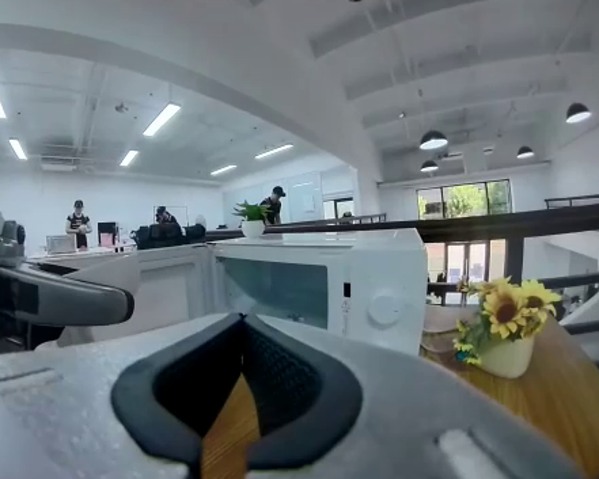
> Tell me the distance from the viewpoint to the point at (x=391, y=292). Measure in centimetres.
I'd say 25.5 centimetres.
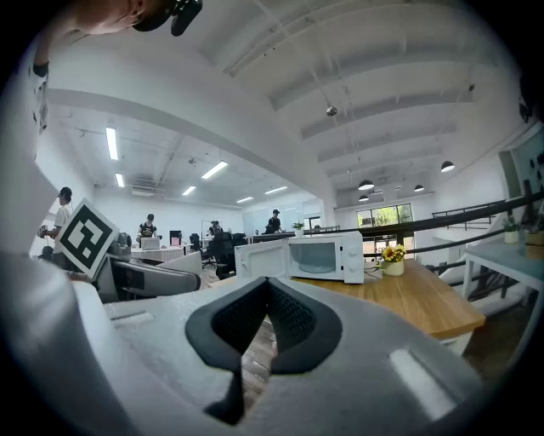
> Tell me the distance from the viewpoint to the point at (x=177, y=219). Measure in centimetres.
I'd say 472.7 centimetres.
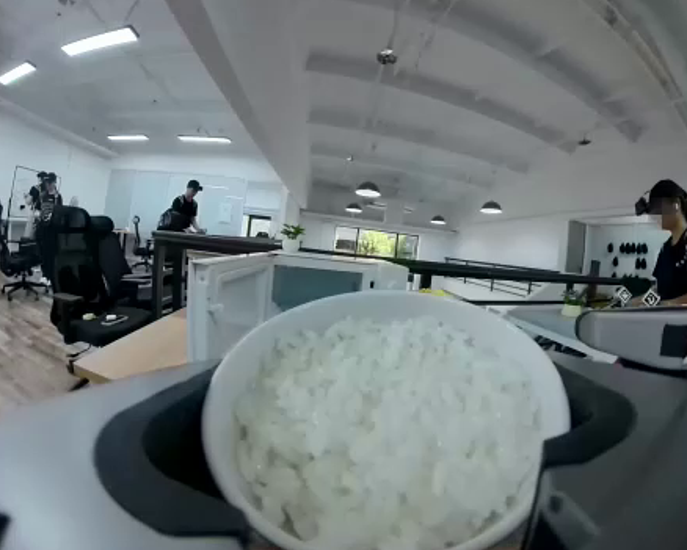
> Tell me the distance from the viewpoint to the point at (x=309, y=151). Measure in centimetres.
I'd say 491.1 centimetres.
